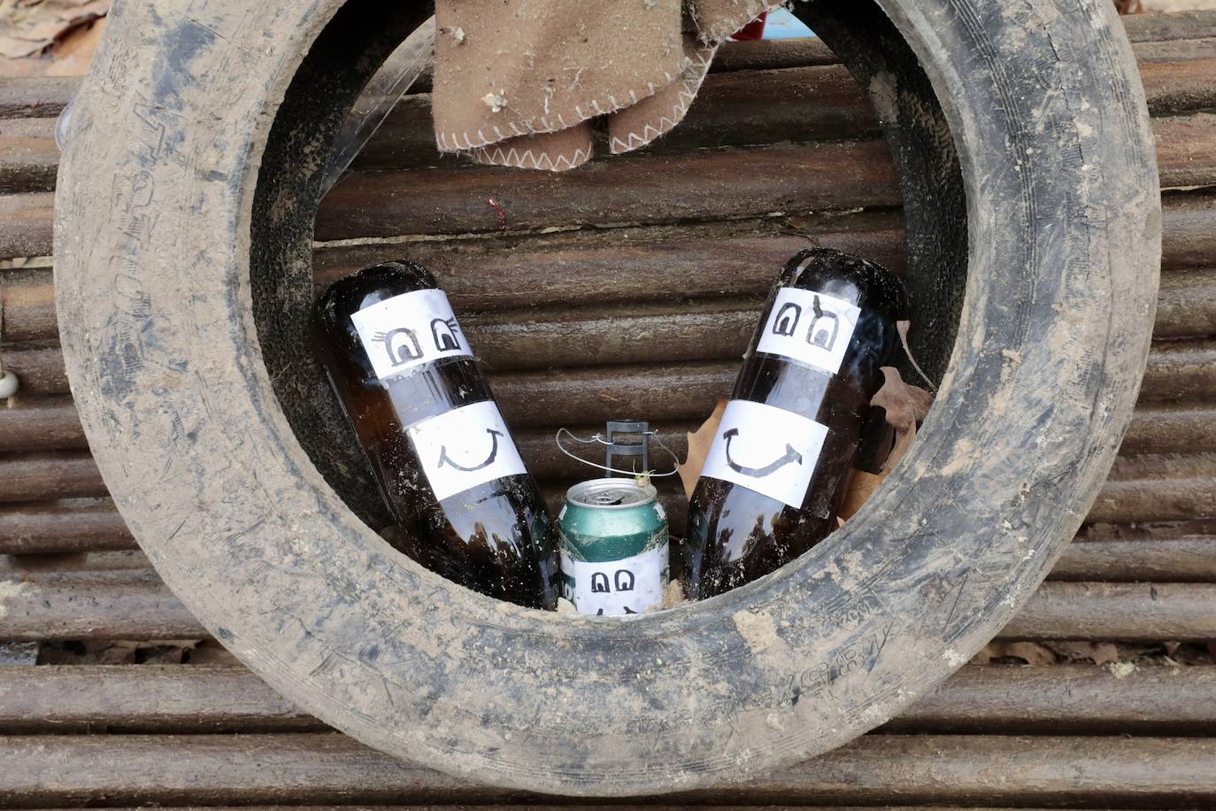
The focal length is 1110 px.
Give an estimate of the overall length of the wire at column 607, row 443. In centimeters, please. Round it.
8 centimeters.
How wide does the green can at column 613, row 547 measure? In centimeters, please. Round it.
6 centimeters.
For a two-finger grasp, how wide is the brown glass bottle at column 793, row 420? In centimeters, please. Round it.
8 centimeters.
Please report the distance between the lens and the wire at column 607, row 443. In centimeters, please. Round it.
73 centimeters.
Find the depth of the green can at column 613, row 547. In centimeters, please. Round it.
65 centimeters.
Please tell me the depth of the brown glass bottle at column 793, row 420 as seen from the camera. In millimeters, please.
638 millimeters.
